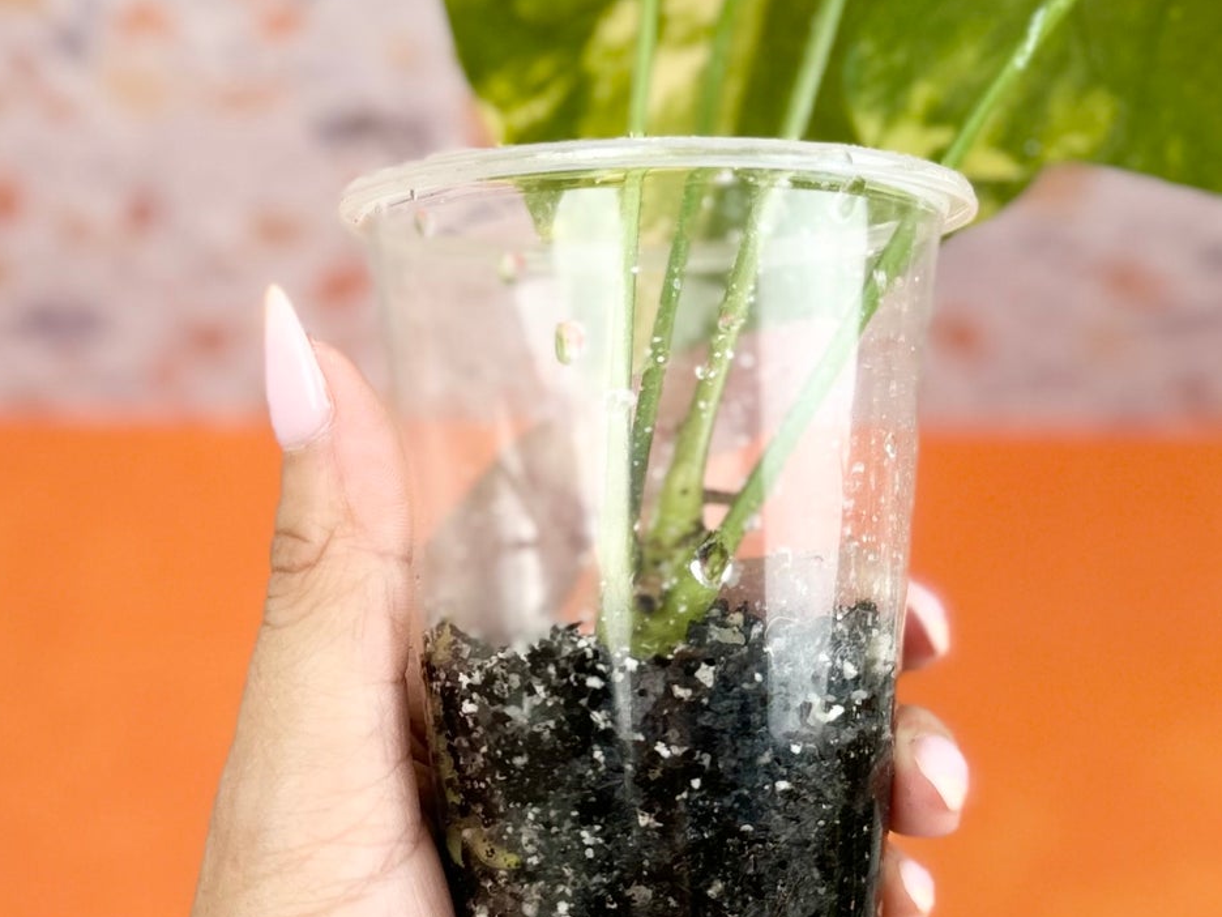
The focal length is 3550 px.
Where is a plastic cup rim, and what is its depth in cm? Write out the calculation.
Position in the image: (662, 160)
Opposite edges: (341, 196), (961, 175)
Apparent span = √((961 − 341)² + (196 − 175)²) = 620 px
Real span ≈ 7.7 cm
Depth = focal length × real span / apparent span = 3550 × 7.7 / 620 = 44.1 cm
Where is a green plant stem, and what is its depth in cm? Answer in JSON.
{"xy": [795, 124], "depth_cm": 47.0}
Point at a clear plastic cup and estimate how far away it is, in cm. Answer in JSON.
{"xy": [662, 627], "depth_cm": 43.3}
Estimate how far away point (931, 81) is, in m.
0.500
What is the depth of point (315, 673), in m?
0.464
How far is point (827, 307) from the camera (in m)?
0.452
